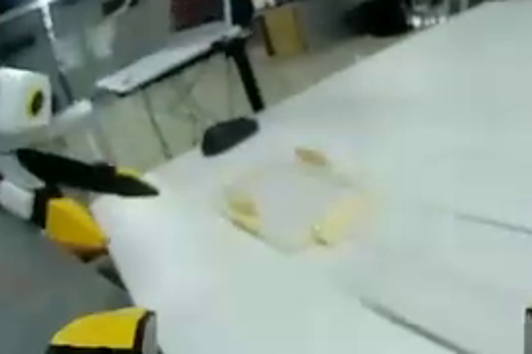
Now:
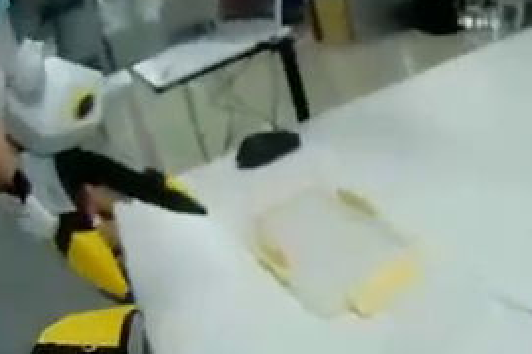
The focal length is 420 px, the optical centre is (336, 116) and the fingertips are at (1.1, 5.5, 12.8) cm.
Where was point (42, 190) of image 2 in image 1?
[12, 176]
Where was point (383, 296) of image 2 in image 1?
[346, 227]
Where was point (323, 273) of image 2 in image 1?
[288, 218]
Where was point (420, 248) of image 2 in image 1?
[377, 188]
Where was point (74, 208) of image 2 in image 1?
[45, 186]
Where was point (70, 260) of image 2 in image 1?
[48, 230]
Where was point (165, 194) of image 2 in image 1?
[134, 185]
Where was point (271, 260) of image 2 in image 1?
[241, 213]
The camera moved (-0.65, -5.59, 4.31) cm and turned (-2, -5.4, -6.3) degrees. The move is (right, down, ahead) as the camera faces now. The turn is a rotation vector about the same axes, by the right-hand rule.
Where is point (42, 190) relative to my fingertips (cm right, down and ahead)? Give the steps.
Match in image 1: (12, 176)
Lens distortion: too large to triangulate
Depth by eye ≈ 24.4 cm
Right of the camera ≈ -21.1 cm
Down from the camera ≈ 5.4 cm
Offset = (right, down, depth) - fingertips = (-21.1, 5.4, 24.4) - (1.1, 5.5, 12.8) = (-22.2, -0.1, 11.6) cm
Would closing now pinch that exact spot? no
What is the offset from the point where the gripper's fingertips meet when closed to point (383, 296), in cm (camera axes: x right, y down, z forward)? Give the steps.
Match in image 1: (346, 227)
Lens distortion: too large to triangulate
Depth by eye ≈ 30.2 cm
Right of the camera ≈ 3.6 cm
Down from the camera ≈ 13.9 cm
Offset = (right, down, depth) - fingertips = (3.6, 13.9, 30.2) - (1.1, 5.5, 12.8) = (2.5, 8.4, 17.4) cm
Would closing now pinch that exact spot? no
